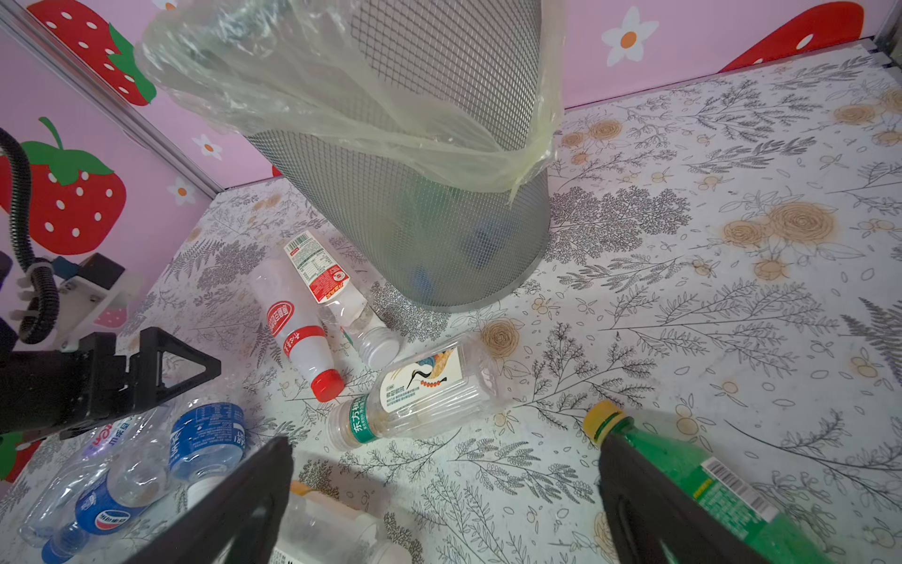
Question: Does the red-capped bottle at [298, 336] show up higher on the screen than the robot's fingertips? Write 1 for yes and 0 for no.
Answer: 1

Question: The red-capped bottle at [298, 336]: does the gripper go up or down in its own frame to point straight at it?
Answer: down

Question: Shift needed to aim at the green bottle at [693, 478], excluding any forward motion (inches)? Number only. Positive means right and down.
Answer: 5.5, 3.4

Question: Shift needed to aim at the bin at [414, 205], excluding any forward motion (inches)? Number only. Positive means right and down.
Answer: -0.7, -1.2

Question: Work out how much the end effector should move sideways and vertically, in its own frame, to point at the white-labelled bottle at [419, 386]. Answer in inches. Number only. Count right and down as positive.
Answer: -0.7, 4.0

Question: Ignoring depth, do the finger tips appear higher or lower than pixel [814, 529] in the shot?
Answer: higher

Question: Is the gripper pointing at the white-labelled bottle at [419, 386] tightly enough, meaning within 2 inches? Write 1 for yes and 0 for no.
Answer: 0

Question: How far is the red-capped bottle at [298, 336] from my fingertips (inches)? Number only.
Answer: 12.3

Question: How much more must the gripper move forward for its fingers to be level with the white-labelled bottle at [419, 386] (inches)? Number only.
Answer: 5.0

